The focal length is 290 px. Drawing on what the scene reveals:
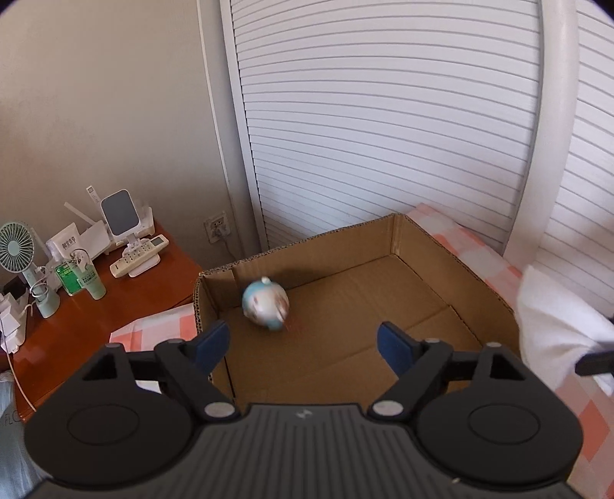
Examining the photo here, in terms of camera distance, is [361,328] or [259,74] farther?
[259,74]

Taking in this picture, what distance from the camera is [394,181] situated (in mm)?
505

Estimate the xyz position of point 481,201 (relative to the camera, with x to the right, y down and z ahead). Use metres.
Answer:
(0.288, -0.089, 0.391)

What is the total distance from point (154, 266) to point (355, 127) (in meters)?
0.470

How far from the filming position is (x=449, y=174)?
1.356ft

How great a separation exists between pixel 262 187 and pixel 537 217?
28.86 inches

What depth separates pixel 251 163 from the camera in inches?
32.37

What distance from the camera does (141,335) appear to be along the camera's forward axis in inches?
12.07

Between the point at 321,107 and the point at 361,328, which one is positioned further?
the point at 321,107

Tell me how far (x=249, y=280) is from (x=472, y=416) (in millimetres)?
274

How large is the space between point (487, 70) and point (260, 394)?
48.1 centimetres

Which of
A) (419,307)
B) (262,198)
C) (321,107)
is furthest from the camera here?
(262,198)

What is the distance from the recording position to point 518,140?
0.294m

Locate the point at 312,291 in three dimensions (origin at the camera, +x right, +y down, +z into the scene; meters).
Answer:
(0.011, 0.040, 0.330)

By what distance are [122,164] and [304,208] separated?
0.510 m

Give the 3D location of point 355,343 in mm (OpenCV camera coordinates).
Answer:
(51, 85, 269)

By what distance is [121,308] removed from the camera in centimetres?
42.0

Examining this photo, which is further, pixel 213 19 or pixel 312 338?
pixel 213 19

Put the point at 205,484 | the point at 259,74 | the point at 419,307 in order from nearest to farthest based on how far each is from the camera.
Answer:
the point at 205,484 → the point at 419,307 → the point at 259,74

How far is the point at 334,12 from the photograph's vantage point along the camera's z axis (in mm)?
375

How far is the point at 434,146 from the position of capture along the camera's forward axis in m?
0.407

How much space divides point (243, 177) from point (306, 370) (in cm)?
74.7

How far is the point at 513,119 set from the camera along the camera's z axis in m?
0.283
